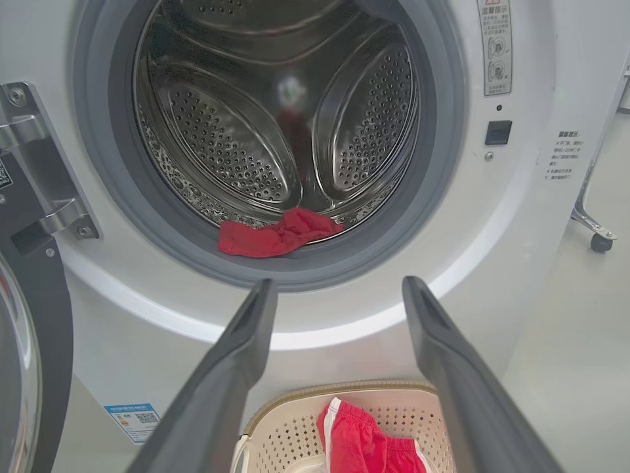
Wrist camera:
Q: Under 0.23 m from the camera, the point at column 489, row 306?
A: no
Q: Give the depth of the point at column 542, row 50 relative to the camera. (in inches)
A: Around 9.6 in.
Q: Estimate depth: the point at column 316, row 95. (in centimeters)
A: It's 56.6 cm away.
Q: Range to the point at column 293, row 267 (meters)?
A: I'd estimate 0.352 m.
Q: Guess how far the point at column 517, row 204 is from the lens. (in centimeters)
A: The point at column 517, row 204 sits about 30.0 cm away.
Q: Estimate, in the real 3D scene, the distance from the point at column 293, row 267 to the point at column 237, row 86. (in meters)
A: It's about 0.367 m.
